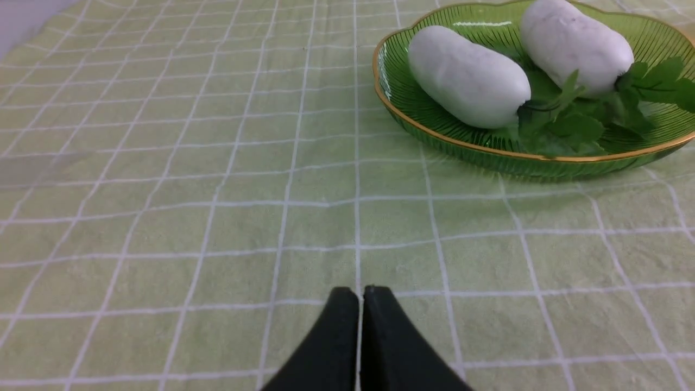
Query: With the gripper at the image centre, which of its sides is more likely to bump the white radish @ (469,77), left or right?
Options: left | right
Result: right
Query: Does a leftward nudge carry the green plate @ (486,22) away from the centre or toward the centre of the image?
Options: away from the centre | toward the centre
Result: toward the centre
